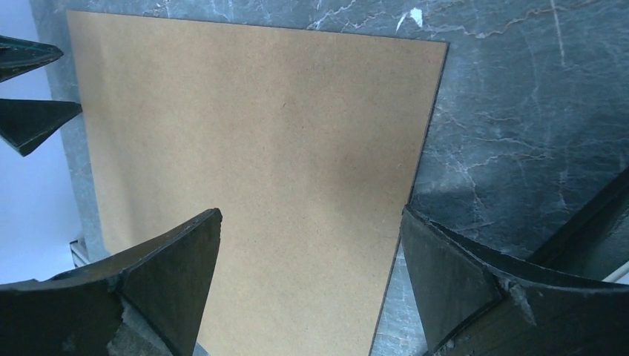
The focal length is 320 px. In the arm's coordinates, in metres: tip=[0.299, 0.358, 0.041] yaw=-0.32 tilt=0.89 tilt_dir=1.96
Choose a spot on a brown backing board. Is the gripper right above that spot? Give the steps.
Brown backing board: at (256, 122)
Where the gripper would land: (345, 198)
Offset right in the picture ≈ -0.065 m
Offset up in the picture ≈ 0.038 m
Picture right, in the arm's axes = (cos(yaw), sin(yaw)) = (cos(-0.32), sin(-0.32)) = (0.949, -0.315)
Picture up, in the arm's axes = (-sin(yaw), cos(yaw)) = (0.315, 0.949)
Move = offset right × picture right + offset up × picture up = -0.065 × (0.949, -0.315) + 0.038 × (0.315, 0.949) = (-0.050, 0.057) m
New position = tip + move = (0.299, 0.358) + (-0.050, 0.057) = (0.249, 0.415) m
Length of the move = √((-0.050)² + 0.057²) = 0.076 m
Lined up (within 0.02 m)? 0.076 ≥ 0.02, so no
